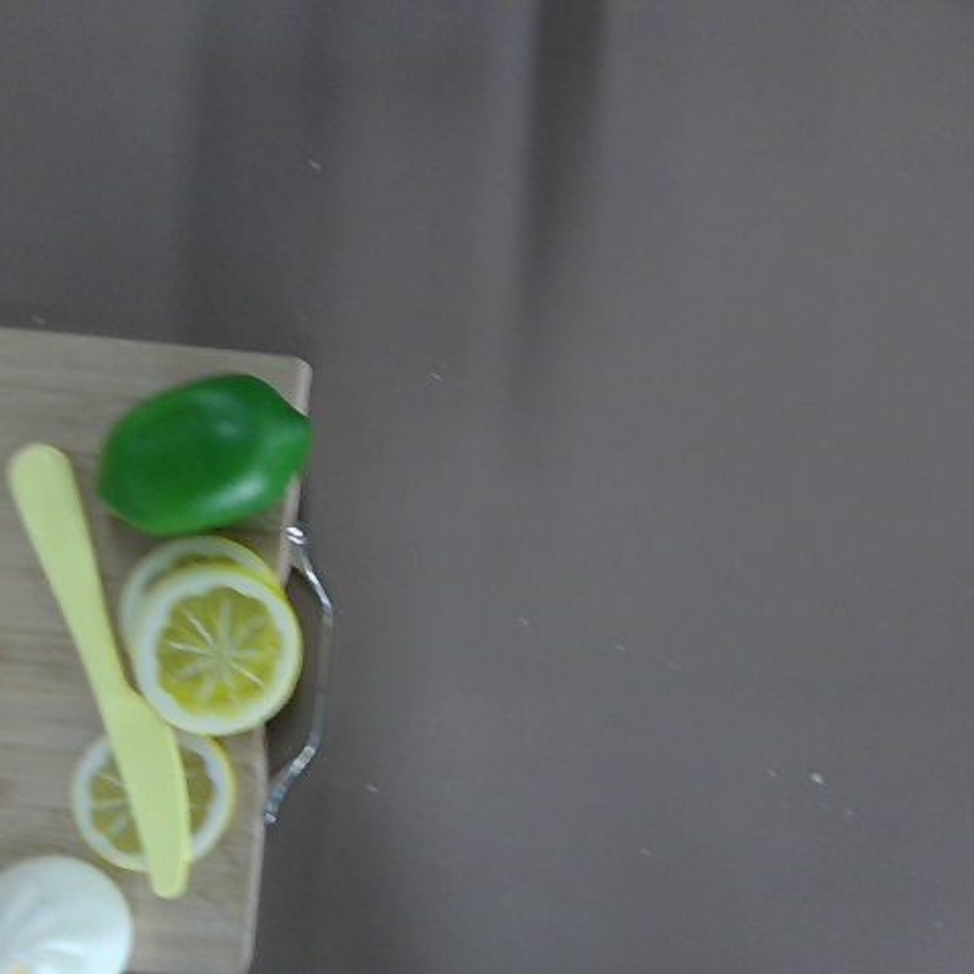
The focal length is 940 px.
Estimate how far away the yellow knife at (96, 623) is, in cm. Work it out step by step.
Physical size ≈ 16.7 cm
Opposite edges: (33, 445), (186, 876)
Size in the image = √((186 − 33)² + (876 − 445)²) = 457 px
Depth = focal length × physical size ÷ size in the image = 940 × 16.7 ÷ 457 = 34.4 cm
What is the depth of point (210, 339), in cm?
35.3
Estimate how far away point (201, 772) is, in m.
0.345
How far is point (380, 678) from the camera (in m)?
0.367
